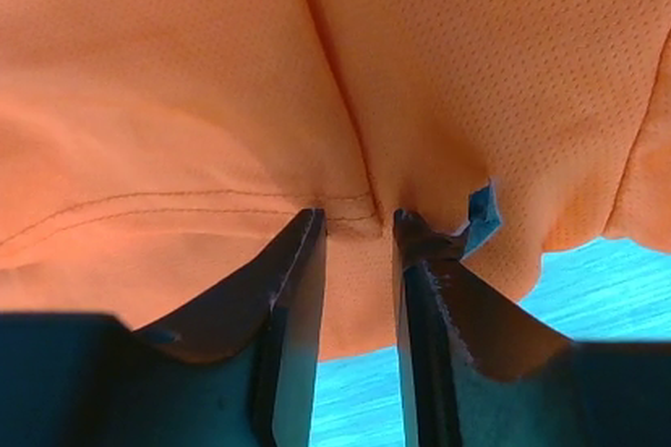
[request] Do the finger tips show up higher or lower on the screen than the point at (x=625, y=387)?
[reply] higher
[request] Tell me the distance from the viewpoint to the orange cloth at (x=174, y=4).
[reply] approx. 12.9 cm
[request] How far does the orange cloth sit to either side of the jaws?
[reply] left: 3.7 cm
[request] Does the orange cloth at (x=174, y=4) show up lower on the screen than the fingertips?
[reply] no
